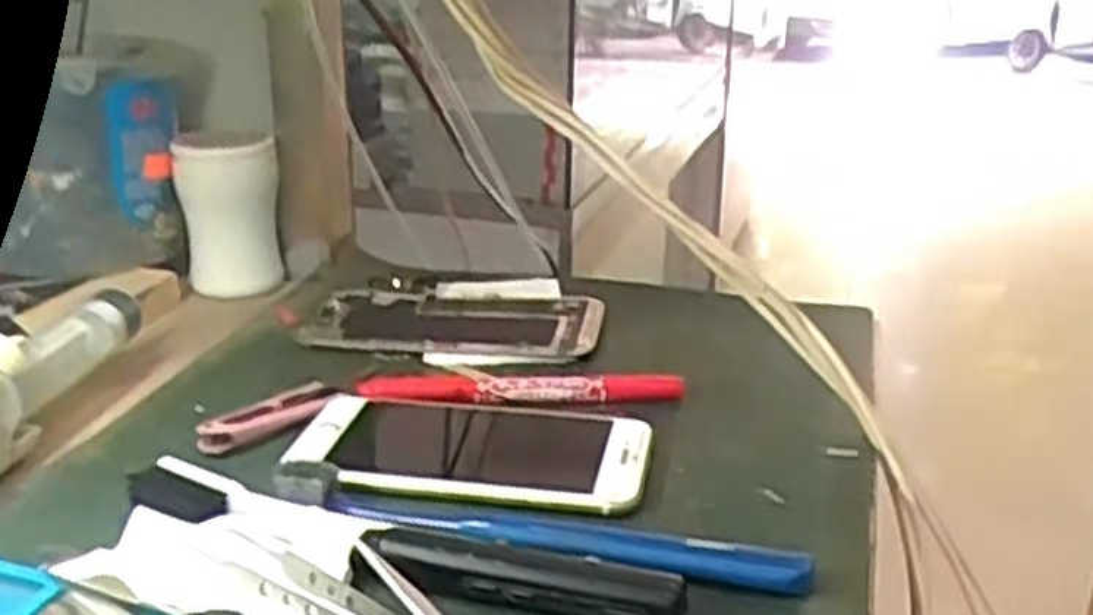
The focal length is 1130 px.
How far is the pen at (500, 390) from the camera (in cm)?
48.9
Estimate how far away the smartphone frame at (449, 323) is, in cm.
57.4
